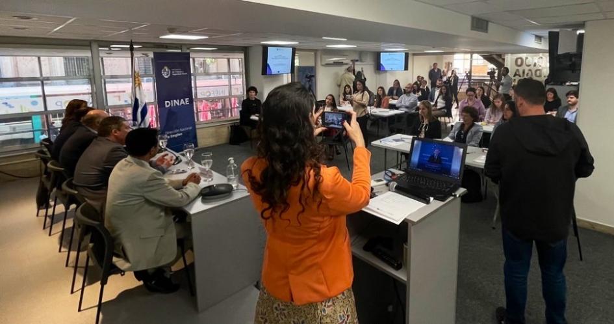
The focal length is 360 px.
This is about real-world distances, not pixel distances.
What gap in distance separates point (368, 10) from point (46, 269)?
11.6 feet

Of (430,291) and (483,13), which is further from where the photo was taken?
(483,13)

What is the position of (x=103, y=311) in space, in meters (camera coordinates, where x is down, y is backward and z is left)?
(1.06, -2.57, 1.44)

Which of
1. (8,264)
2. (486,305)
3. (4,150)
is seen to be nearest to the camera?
(486,305)

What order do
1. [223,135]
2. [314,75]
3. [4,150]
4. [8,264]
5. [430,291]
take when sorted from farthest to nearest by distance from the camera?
[314,75], [223,135], [4,150], [8,264], [430,291]

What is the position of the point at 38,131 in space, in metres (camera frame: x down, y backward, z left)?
(-0.50, -6.05, 4.49)

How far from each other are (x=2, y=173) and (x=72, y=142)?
3.48 metres

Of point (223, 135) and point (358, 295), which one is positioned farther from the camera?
point (223, 135)

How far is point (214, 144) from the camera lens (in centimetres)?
812

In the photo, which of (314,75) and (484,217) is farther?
(314,75)

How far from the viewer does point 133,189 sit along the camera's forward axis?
7.31 feet

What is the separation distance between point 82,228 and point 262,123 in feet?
6.31

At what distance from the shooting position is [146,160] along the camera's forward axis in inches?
94.2

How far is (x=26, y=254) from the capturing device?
3410 mm

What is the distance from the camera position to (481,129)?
4535 millimetres

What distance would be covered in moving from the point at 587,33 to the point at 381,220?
10.6 feet

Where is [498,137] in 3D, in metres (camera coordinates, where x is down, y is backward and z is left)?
(-0.14, -2.09, -1.10)

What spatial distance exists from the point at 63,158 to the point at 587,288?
14.6ft

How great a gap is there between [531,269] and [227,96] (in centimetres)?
707

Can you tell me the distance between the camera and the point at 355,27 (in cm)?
343

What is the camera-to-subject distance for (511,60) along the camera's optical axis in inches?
496

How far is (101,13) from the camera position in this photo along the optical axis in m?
2.66

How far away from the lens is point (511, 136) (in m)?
2.02
